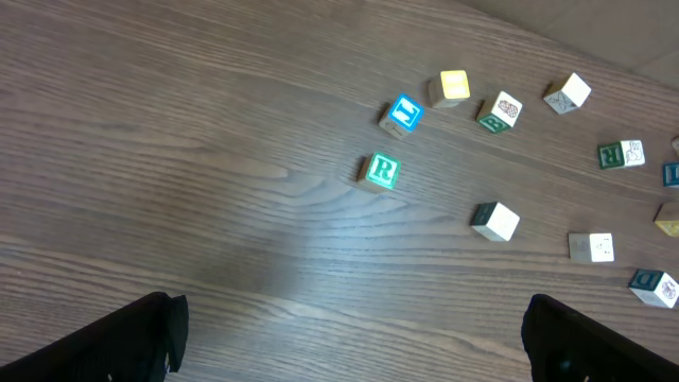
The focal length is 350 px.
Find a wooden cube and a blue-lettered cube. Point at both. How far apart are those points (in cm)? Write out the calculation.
Wooden cube: pixel (651, 284), depth ≈ 39.5 cm
Blue-lettered cube: pixel (401, 117), depth ≈ 34.4 cm
Offset across the image ≈ 35.1 cm
Depth offset = 39.5 − 34.4 = 5.1 cm
Straight-line distance = √(offset across the image² + depth offset²) = √(35.1² + 5.1²) = 35.5 cm
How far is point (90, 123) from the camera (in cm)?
31.2
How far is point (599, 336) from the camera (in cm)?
6.7
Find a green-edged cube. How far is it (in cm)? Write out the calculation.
Position in the image: (378, 175)
Opposite edges: (372, 190), (387, 155)
Size in the image = √((387 − 372)² + (190 − 155)²) = 38 px
Actual size ≈ 3.7 cm
Depth = focal length × actual size / size in the image = 350 × 3.7 / 38 = 34.1 cm
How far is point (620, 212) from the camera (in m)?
0.427
